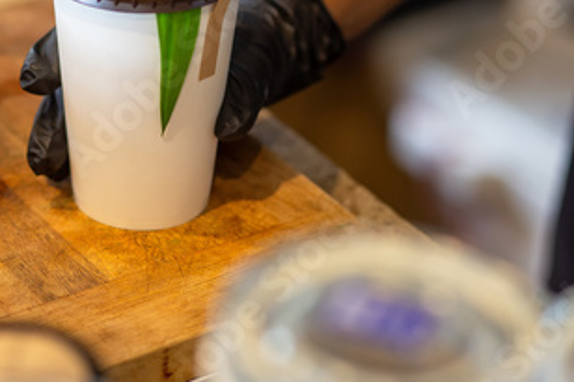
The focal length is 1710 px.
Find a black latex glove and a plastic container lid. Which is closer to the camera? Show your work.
Black latex glove: pixel (252, 84), depth ≈ 81.2 cm
Plastic container lid: pixel (369, 313), depth ≈ 54.5 cm
Compare the depths: 54.5 < 81.2
Closer: plastic container lid
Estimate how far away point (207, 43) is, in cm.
74.5
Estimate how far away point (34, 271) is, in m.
0.77
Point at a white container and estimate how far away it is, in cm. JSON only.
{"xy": [129, 54], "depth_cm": 73.7}
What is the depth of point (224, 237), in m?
0.80
